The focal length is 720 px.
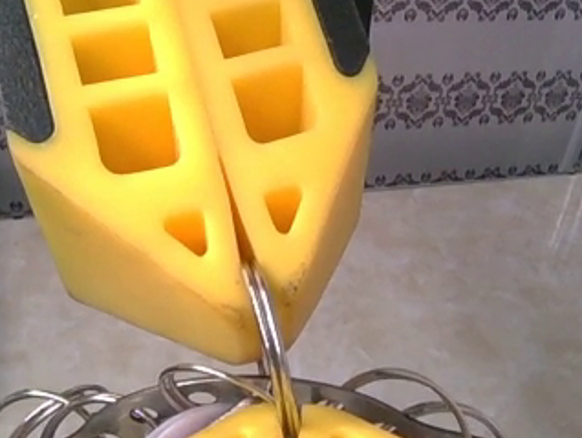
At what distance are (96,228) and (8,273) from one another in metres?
0.598

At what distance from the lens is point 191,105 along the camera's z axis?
0.095m

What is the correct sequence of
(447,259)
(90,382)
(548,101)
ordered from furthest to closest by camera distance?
(548,101) > (447,259) > (90,382)

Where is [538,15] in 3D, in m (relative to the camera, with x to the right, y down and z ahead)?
(0.275, -0.226, 0.785)

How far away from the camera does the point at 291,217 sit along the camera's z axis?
9.6 cm

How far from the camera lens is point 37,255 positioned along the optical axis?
665mm

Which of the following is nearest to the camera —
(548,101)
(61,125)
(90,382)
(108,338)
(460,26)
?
(61,125)

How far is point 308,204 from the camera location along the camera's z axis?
0.094m

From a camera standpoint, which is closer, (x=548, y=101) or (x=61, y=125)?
(x=61, y=125)

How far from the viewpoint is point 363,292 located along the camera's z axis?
0.663m

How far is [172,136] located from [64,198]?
18 mm

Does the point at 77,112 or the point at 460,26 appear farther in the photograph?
the point at 460,26

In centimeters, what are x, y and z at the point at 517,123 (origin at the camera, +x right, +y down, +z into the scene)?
(27.5, -11.7, 87.3)

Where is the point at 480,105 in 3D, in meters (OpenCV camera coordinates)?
(0.223, -0.135, 0.844)

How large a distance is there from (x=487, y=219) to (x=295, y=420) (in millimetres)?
714

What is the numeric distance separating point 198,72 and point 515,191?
76.2 cm

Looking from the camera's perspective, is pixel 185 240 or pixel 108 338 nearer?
pixel 185 240

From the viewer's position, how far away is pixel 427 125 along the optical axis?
0.842 meters

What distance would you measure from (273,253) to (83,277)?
3.0 cm

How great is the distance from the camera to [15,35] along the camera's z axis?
9.5cm

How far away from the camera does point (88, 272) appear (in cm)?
10.1

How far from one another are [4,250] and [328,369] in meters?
0.319

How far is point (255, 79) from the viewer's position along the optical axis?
3.88 inches
